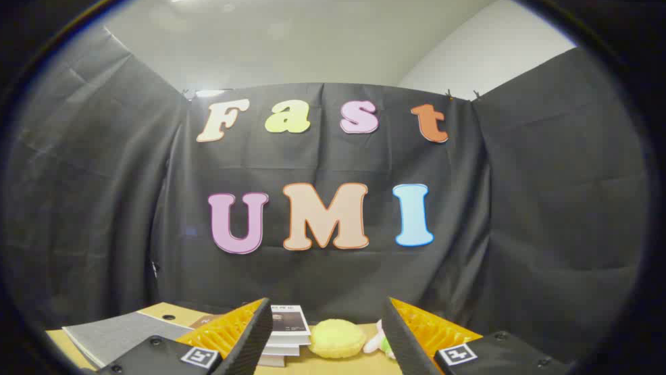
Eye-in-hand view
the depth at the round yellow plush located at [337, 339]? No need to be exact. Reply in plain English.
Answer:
The estimated depth of the round yellow plush located at [337, 339] from the camera is 17 inches.
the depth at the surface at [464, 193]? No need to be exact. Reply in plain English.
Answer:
The estimated depth of the surface at [464, 193] from the camera is 39 inches.
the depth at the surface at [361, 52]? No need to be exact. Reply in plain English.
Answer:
The estimated depth of the surface at [361, 52] from the camera is 92 inches.
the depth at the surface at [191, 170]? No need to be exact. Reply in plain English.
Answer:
The estimated depth of the surface at [191, 170] from the camera is 41 inches.
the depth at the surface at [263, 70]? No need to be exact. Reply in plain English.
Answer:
The estimated depth of the surface at [263, 70] from the camera is 93 inches.
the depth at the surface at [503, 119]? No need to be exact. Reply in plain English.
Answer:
The estimated depth of the surface at [503, 119] from the camera is 38 inches.
